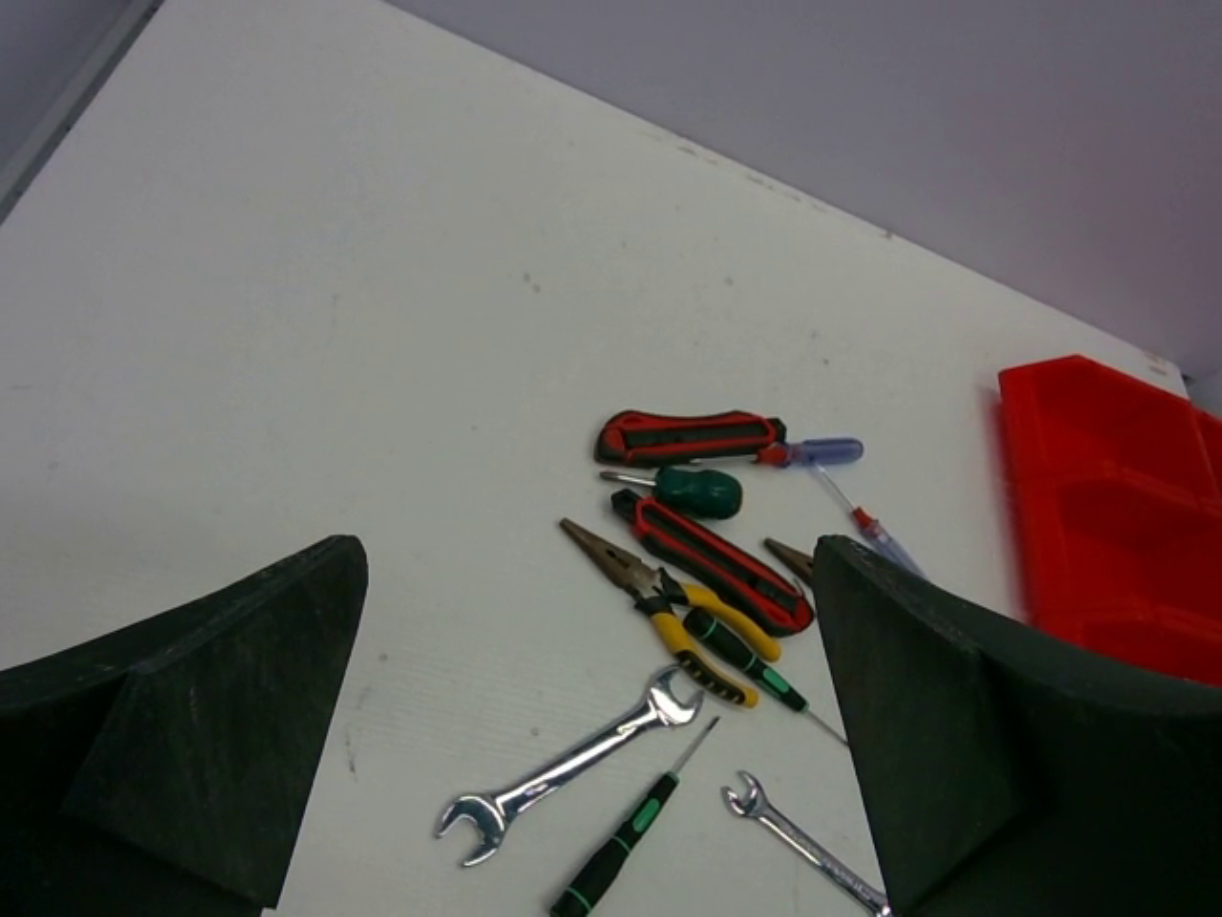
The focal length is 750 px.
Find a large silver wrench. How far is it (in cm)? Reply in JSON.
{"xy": [493, 810], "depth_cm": 37.9}
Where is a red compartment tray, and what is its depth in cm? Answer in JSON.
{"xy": [1152, 581], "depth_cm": 66.8}
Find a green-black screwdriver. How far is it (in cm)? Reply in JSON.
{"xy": [600, 870], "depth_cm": 38.1}
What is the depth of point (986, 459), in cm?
66.7
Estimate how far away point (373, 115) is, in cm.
55.7
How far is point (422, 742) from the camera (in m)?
0.384
